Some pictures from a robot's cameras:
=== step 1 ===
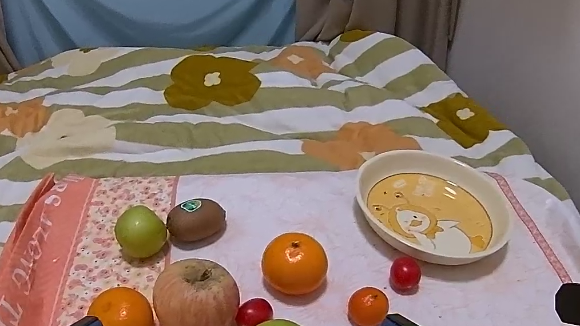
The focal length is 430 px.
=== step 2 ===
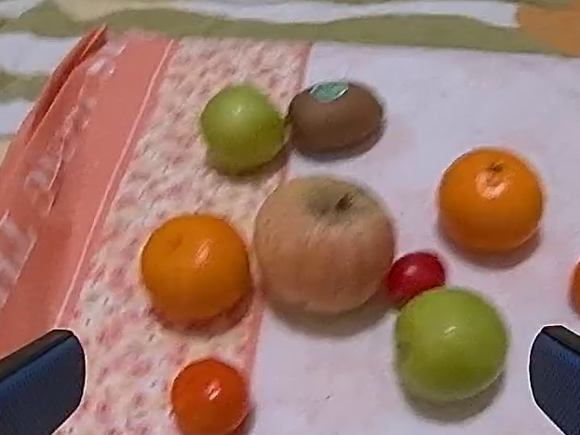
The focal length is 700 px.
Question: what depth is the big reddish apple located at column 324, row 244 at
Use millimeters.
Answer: 325 millimetres

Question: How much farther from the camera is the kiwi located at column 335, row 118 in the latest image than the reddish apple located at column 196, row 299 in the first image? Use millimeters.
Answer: 109 millimetres

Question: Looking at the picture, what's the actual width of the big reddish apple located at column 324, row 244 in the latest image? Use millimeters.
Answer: 70 millimetres

